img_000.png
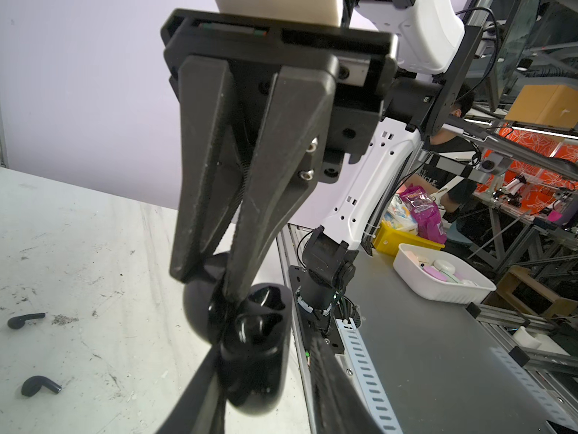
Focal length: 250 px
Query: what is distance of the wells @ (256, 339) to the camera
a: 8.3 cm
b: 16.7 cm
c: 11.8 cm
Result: a
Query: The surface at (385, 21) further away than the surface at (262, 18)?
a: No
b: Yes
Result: b
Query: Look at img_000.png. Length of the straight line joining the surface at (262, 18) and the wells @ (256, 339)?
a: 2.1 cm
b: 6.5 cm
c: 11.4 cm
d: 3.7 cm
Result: c
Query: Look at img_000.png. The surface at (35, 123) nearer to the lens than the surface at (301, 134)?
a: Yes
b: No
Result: b
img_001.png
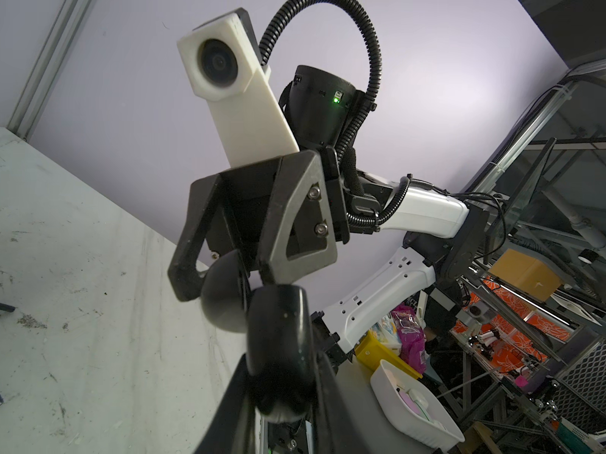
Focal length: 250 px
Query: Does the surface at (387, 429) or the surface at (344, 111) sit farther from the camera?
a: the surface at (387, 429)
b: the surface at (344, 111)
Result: a
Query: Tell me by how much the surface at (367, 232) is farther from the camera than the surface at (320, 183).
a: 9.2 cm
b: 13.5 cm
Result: b
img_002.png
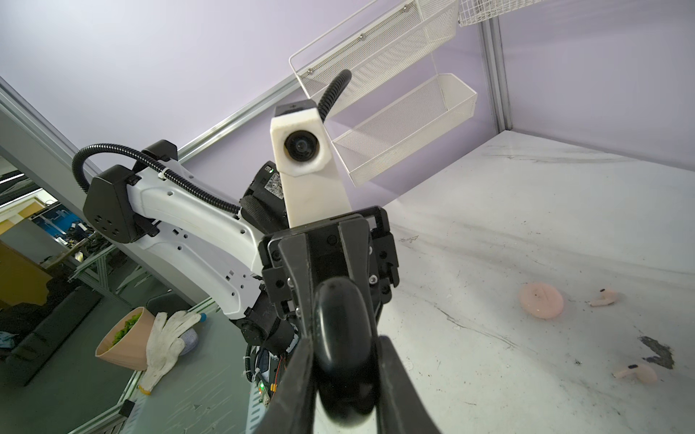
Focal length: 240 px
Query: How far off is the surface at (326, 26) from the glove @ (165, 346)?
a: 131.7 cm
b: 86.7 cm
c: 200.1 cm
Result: b
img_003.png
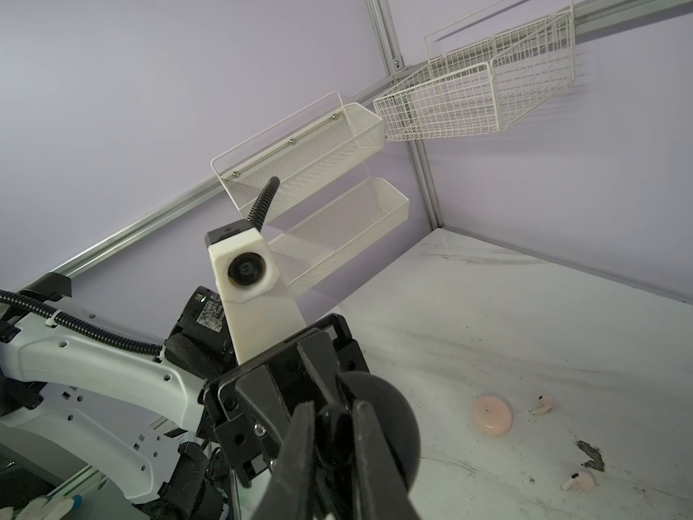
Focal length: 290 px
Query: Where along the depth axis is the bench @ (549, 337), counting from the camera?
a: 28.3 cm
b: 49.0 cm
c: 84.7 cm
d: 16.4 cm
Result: b
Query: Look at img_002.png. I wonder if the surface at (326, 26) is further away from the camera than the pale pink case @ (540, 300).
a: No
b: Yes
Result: b
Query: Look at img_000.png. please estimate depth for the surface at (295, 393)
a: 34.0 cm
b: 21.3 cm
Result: a
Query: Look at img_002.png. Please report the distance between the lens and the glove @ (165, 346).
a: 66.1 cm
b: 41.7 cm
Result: a
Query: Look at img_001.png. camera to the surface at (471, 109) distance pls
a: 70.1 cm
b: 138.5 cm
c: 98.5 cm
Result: a
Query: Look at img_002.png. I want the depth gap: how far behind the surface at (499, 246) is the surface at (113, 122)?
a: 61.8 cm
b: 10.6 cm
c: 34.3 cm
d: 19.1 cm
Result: b
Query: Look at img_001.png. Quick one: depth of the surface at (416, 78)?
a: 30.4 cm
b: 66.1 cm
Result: b
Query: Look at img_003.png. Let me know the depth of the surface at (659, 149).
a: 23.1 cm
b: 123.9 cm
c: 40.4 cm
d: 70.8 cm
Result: c
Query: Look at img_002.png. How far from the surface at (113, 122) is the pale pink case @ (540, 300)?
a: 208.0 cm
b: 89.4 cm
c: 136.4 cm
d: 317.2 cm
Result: b
